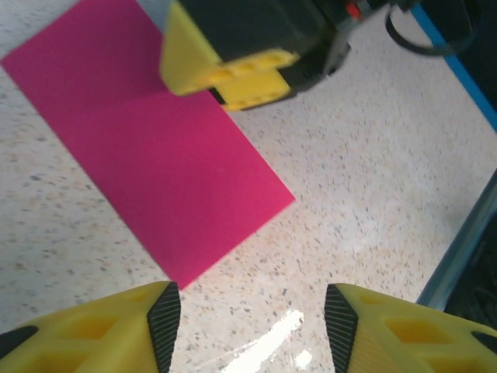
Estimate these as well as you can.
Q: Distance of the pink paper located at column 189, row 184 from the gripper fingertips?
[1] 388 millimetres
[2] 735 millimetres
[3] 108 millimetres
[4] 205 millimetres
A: 3
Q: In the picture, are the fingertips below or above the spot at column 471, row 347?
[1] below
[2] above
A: 2
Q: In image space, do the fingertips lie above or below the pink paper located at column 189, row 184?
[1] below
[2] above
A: 1
